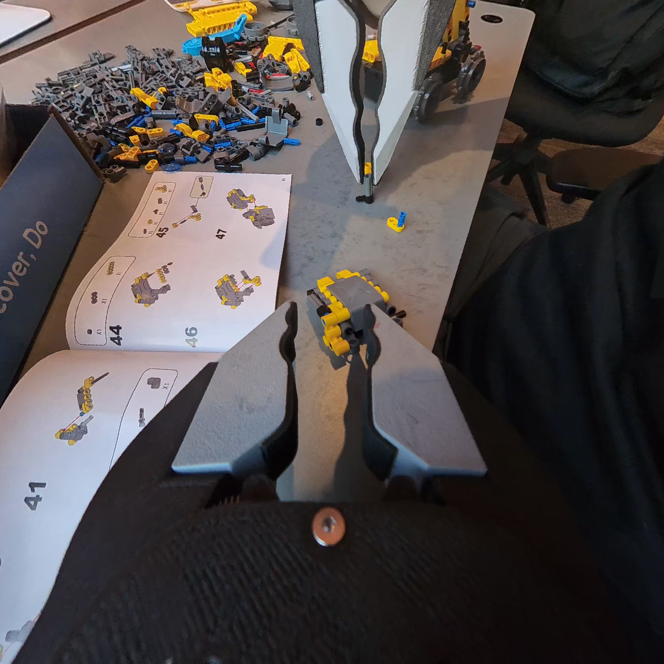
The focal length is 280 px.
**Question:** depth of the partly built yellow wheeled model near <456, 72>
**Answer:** 31.6 cm

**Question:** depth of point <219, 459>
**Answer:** 6.4 cm

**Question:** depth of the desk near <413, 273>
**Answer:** 21.3 cm

